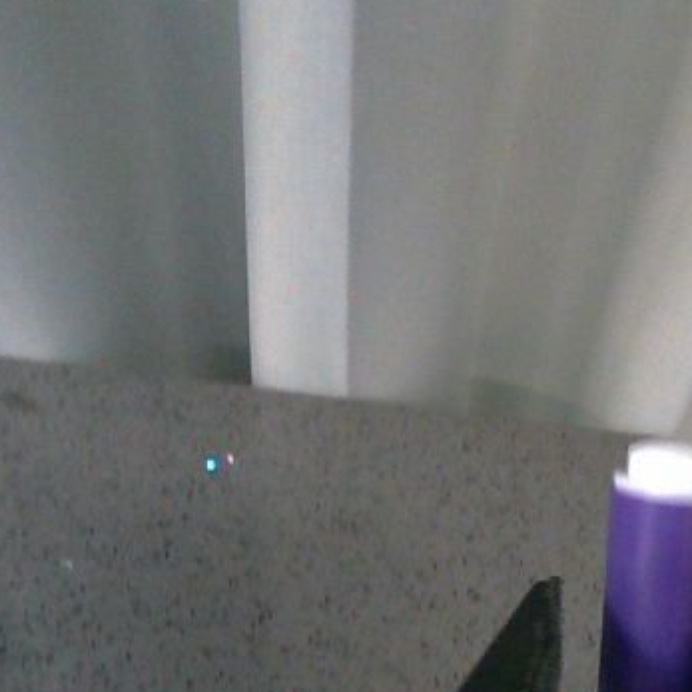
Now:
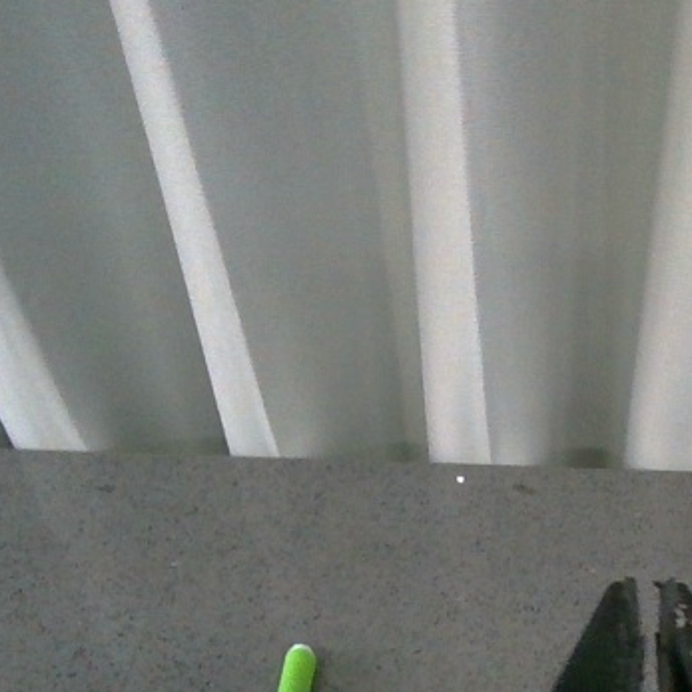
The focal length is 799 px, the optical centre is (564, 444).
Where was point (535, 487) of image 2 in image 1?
[42, 401]
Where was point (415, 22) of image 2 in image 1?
out of view
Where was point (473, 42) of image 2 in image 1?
out of view
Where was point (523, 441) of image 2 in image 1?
[35, 319]
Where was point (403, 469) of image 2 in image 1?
out of view
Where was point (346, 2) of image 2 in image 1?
out of view
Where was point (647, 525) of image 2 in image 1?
[218, 485]
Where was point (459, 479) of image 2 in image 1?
out of view
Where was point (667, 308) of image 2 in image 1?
[259, 87]
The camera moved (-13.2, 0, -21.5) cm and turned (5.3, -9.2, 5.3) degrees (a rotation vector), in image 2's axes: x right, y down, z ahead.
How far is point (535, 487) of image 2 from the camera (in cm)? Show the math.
Same point in image 1: (42, 401)
Lens distortion: small
Without the rotation = (42, 401) rotated by (-5.3, 9.2, -5.3) degrees = (210, 514)
Disparity in x = 210 − 535 = -325 px
Pixels from centre = 210 − 564 = -354 px
Depth = (focal length × move right − pixels from centre × move ahead) ÷ disparity = (799 × (-13.2) − (-354) × (-21.5)) ÷ (-325) = (-10546.8 − 7611) ÷ (-325) = -18157.8 ÷ (-325) = 55.9 cm
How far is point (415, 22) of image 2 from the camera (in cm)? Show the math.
Same point in image 1: out of view, so can't triangulate
Depth ≈ 40.6 cm
